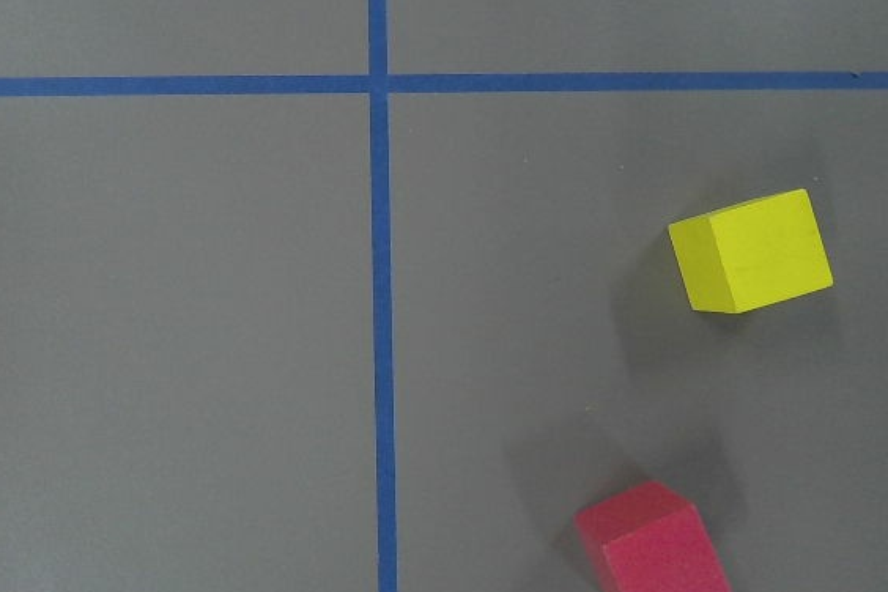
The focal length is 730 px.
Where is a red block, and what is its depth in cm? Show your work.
Pixel: (644, 537)
Edge pixels: (600, 583), (708, 535)
Size in the image = √((708 − 600)² + (583 − 535)²) = 118 px
Real size ≈ 5.9 cm
Distance from the camera = focal length × real size ÷ size in the image = 730 × 5.9 ÷ 118 = 36.5 cm
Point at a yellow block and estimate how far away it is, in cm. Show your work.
Pixel: (753, 254)
Edge pixels: (736, 204), (765, 304)
Size in the image = √((765 − 736)² + (304 − 204)²) = 104 px
Real size ≈ 5.0 cm
Distance from the camera = focal length × real size ÷ size in the image = 730 × 5.0 ÷ 104 = 35.1 cm
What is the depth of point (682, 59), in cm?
40.3
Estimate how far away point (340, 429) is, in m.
0.392
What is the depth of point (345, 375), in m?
0.392
